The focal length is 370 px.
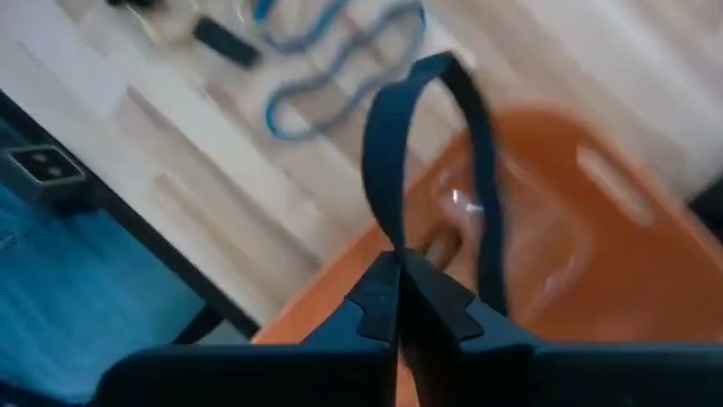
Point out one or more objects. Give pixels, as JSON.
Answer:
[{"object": "dark rubber band", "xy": [384, 147]}]

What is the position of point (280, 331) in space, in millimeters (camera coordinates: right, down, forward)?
(-63, 91, 261)

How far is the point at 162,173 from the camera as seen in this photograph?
1.135ft

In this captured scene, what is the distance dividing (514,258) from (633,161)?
12.3cm

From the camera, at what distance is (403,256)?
98mm

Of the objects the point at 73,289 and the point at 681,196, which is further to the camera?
the point at 73,289

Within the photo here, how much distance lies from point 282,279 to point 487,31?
0.282 meters

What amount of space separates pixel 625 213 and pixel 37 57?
0.537 meters

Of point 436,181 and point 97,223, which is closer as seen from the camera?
point 436,181

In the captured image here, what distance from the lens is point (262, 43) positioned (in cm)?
31.2

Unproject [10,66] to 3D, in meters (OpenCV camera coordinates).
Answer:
(-0.340, -0.131, 0.345)

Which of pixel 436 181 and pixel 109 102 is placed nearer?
pixel 436 181

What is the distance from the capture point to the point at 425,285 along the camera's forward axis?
0.080m

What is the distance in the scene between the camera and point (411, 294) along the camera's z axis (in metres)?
0.084

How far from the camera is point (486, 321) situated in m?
0.064

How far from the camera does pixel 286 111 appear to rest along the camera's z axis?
32.1 cm

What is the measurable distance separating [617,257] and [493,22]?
216 mm

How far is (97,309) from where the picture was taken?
0.479 m
